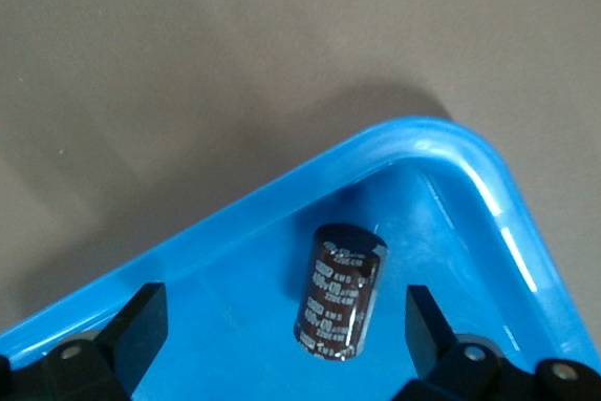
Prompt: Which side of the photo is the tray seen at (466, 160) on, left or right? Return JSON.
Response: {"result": "right"}

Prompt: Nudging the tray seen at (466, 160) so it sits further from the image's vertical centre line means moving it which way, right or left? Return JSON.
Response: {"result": "right"}

